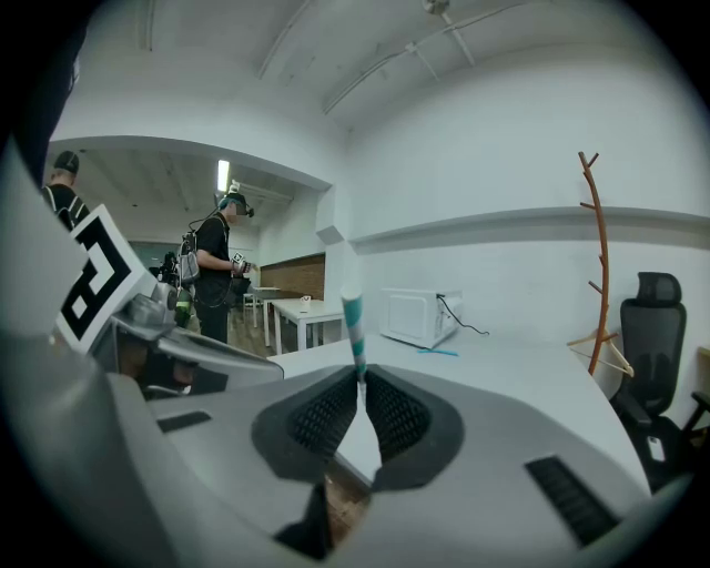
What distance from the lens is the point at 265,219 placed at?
5.102 meters

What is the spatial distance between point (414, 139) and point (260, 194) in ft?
11.113

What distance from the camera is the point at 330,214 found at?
5.717 feet

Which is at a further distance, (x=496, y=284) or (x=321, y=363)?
(x=496, y=284)

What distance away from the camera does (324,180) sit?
1677 millimetres

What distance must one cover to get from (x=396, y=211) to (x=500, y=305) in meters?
1.053

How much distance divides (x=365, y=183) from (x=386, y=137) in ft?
1.832

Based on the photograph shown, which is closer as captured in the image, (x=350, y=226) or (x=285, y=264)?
(x=350, y=226)

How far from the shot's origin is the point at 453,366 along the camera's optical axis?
1.667 feet

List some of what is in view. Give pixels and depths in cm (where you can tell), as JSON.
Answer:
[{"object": "teal-and-white striped straw", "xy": [353, 323]}, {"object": "person", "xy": [216, 279], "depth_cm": 92.7}]

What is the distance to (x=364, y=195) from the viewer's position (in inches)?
64.17

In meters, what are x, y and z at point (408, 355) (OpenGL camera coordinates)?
(0.199, -0.290, -0.617)

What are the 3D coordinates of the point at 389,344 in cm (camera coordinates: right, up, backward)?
(14.5, -28.6, -73.6)

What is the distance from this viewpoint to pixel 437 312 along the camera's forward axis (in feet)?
2.133

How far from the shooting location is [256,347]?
6.924ft

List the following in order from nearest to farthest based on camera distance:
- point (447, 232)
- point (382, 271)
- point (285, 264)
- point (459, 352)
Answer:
1. point (459, 352)
2. point (447, 232)
3. point (382, 271)
4. point (285, 264)

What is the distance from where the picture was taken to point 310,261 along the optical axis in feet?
9.321

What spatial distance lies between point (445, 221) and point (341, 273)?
3.765 ft
